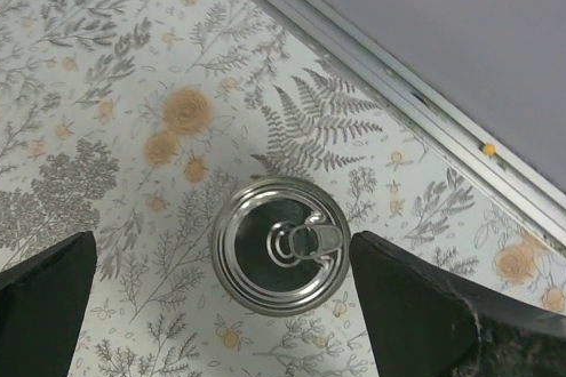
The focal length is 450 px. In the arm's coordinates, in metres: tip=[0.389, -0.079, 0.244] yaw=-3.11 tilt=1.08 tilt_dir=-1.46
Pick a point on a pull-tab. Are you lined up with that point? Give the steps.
Pull-tab: pixel (311, 241)
Going straight down, the gripper lands at: (254, 259)
Error right in the picture: about 0.034 m
Error up in the picture: about 0.011 m
Picture right, in the arm's axes = (cos(yaw), sin(yaw)) = (cos(-3.11), sin(-3.11)) = (-1.000, -0.032)
Picture up, in the arm's axes = (-sin(yaw), cos(yaw)) = (0.032, -1.000)
Move = error right * picture right + error up * picture up = 0.034 * (-1.000, -0.032) + 0.011 * (0.032, -1.000) = (-0.034, -0.012) m
New position = tip + move = (0.389, -0.079) + (-0.034, -0.012) = (0.355, -0.091) m
Length of the move = sqrt((-0.034)^2 + (-0.012)^2) = 0.036 m
Lined up (within 0.02 m)? 0.036 >= 0.02, so no
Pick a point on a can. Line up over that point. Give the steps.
Can: pixel (281, 235)
Going straight down, the gripper lands at: (254, 259)
Error right in the picture: about 0.016 m
Error up in the picture: about 0.013 m
Picture right, in the arm's axes = (cos(yaw), sin(yaw)) = (cos(-3.11), sin(-3.11)) = (-1.000, -0.032)
Picture up, in the arm's axes = (-sin(yaw), cos(yaw)) = (0.032, -1.000)
Move = error right * picture right + error up * picture up = 0.016 * (-1.000, -0.032) + 0.013 * (0.032, -1.000) = (-0.016, -0.014) m
New position = tip + move = (0.389, -0.079) + (-0.016, -0.014) = (0.373, -0.093) m
Length of the move = sqrt((-0.016)^2 + (-0.014)^2) = 0.021 m
Lined up before the move (within 0.02 m)? 0.021 >= 0.02, so no
